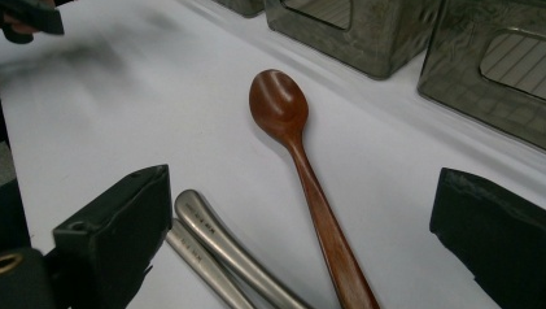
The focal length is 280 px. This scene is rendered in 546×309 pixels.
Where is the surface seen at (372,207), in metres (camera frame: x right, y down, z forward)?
(0.056, 0.030, 0.158)

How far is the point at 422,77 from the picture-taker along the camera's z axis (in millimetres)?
196

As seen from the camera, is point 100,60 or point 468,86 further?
point 100,60

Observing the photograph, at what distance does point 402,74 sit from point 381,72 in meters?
0.020

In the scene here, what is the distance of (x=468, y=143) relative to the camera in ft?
0.571

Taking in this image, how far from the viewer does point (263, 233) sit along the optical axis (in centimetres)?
15.9

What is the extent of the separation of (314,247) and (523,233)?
0.324 ft

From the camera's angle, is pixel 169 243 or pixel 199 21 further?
pixel 199 21

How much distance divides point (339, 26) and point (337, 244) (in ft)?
0.542

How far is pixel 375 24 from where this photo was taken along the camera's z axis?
19.4 centimetres

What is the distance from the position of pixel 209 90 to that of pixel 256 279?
0.556 feet

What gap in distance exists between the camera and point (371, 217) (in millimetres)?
155

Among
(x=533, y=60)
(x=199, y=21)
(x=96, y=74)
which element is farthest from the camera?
(x=199, y=21)

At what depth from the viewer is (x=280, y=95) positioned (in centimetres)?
19.9

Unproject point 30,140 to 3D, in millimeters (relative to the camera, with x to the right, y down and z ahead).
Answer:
(-216, -12, 248)

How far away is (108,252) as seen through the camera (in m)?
0.057

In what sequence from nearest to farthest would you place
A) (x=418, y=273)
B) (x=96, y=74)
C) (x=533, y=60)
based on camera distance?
(x=418, y=273) < (x=533, y=60) < (x=96, y=74)

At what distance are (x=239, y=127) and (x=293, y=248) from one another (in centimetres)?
10.2

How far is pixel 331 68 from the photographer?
0.241m

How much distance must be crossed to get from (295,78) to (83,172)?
183 mm

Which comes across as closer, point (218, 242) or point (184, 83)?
point (218, 242)

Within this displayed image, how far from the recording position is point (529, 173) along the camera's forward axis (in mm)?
156

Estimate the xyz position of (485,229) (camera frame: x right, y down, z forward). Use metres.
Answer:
(0.054, 0.019, 0.071)
